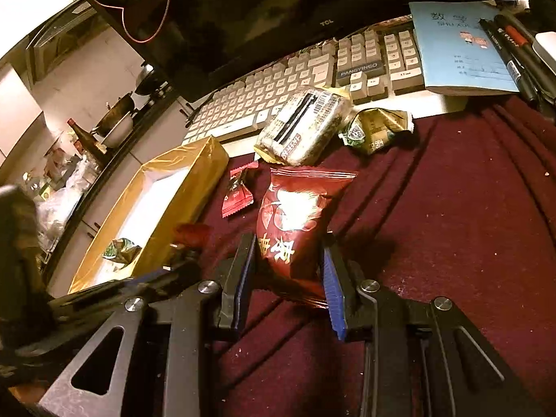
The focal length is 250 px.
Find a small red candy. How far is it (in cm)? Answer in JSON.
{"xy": [236, 195], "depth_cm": 23.7}
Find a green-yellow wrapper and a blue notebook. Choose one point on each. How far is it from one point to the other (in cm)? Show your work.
Green-yellow wrapper: at (377, 130), depth ≈ 18.7 cm
Blue notebook: at (458, 47), depth ≈ 16.6 cm
Difference in the image plane ≈ 11.9 cm
Depth difference = 18.7 - 16.6 = 2.1 cm
Straight-line distance = √(difference in the image plane² + depth difference²) = √(11.9² + 2.1²) = 12.1 cm
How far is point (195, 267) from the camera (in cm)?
16.8
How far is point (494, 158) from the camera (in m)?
0.12
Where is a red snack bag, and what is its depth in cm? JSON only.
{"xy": [296, 221], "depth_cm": 10.8}
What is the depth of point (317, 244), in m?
0.11
